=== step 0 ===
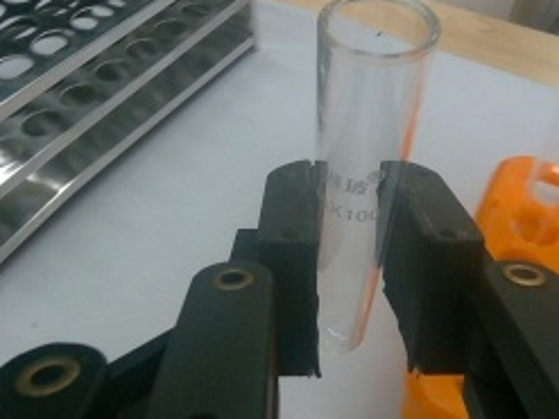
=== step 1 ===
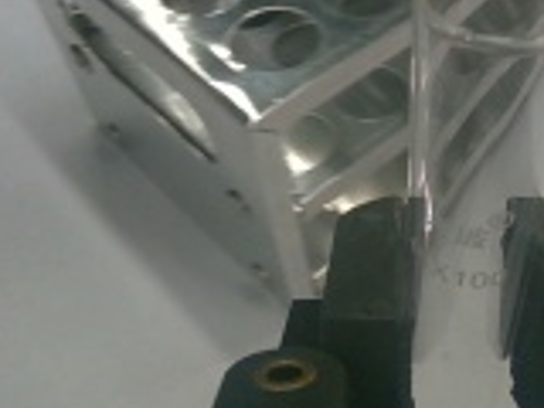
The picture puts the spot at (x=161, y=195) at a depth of 9.0 inches.
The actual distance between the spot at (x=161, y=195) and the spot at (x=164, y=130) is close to 1.7 inches.
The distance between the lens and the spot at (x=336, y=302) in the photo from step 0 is 3.9 inches.
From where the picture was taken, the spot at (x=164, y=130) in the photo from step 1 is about 7.4 inches away.
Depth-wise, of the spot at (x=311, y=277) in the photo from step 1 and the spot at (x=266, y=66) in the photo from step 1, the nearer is the spot at (x=266, y=66) in the photo from step 1.
